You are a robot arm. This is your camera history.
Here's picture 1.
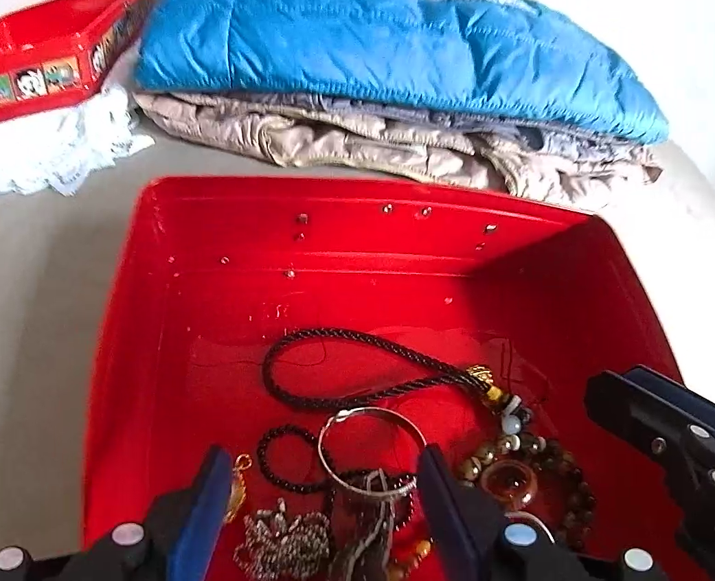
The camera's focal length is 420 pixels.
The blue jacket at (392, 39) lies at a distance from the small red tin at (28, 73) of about 29.4 cm.
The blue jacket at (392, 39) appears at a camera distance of 26.5 cm.
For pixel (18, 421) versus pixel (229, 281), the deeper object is pixel (229, 281).
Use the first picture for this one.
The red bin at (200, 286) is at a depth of 21.4 cm.
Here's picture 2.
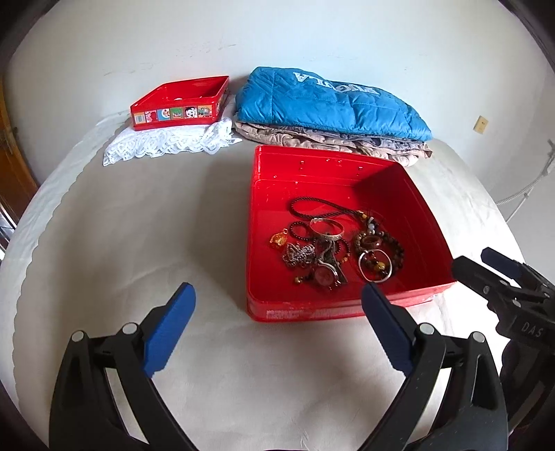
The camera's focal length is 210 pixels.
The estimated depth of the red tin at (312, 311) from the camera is 17.9 cm.
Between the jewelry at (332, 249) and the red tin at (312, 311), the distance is 9.7 cm.
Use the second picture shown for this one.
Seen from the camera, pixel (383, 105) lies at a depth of 38.9 cm.
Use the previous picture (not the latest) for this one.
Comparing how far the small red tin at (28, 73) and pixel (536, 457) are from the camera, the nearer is pixel (536, 457).
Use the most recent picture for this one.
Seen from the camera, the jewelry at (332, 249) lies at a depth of 25.6 cm.
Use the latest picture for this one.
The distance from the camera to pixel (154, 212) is 28.2 cm.
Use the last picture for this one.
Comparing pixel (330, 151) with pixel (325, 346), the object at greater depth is pixel (330, 151).
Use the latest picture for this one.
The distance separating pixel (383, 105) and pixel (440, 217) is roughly 27.9 cm.
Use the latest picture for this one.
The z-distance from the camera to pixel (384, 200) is 34.7 cm.
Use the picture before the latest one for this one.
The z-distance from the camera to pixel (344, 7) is 26.1 cm.
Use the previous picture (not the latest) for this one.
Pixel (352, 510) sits 15.7 cm from the camera.
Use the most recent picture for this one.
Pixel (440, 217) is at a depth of 34.4 cm.
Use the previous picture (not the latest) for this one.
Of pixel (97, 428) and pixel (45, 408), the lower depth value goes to pixel (97, 428).
